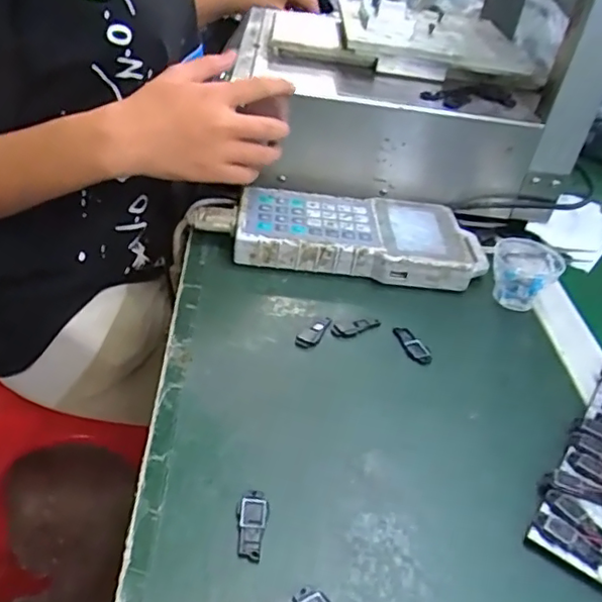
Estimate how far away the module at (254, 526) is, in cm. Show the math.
Edges: (256, 490), (243, 558)
Physical size ≈ 3.7 cm
Size in the image = √((256 - 243)² + (558 - 490)²) = 69 px
Focal length ≈ 620 px
Depth = focal length · physical size / size in the image = 620 · 3.7 / 69 = 33.2 cm
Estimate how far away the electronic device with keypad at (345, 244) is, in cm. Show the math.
Edges: (236, 223), (485, 254)
Physical size ≈ 22.9 cm
Size in the image = √((485 - 236)² + (254 - 223)²) = 251 px
Depth = focal length · physical size / size in the image = 620 · 22.9 / 251 = 56.6 cm
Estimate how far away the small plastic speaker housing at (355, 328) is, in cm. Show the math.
Edges: (331, 333), (380, 323)
Physical size ≈ 3.9 cm
Size in the image = √((380 - 331)² + (333 - 323)²) = 50 px
Depth = focal length · physical size / size in the image = 620 · 3.9 / 50 = 48.4 cm
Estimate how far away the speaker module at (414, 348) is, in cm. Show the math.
Edges: (394, 327), (429, 364)
Physical size ≈ 3.9 cm
Size in the image = √((429 - 394)² + (364 - 327)²) = 51 px
Depth = focal length · physical size / size in the image = 620 · 3.9 / 51 = 47.4 cm
